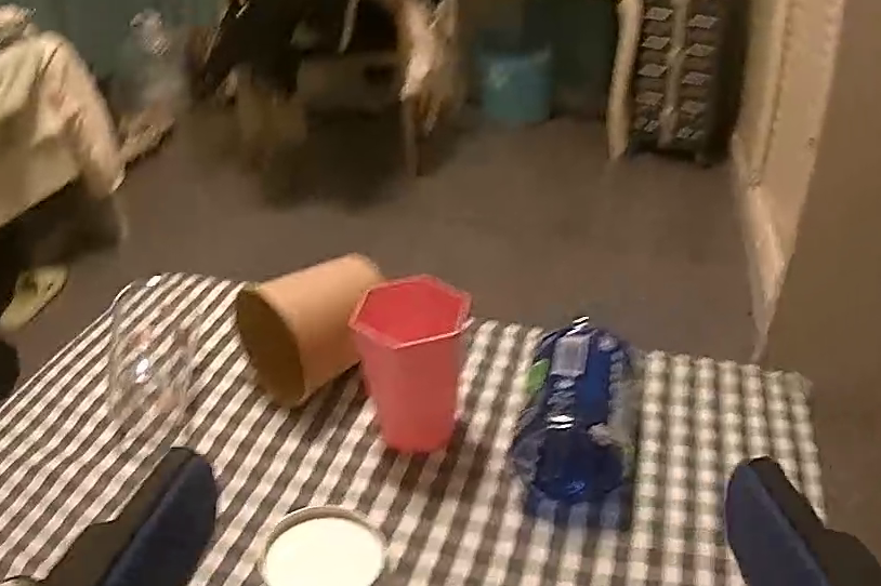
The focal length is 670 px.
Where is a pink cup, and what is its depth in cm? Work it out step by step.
Location: (409, 377)
Opposite edges: (360, 356), (460, 369)
Apparent size = sqrt((460 - 360)^2 + (369 - 356)^2) = 101 px
Actual size: about 5.4 cm
Depth = focal length * actual size / apparent size = 670 * 5.4 / 101 = 35.8 cm
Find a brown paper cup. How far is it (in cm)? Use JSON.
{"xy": [296, 333], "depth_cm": 39.5}
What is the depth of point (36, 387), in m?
0.434
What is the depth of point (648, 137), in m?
2.205
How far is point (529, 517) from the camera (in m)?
0.360
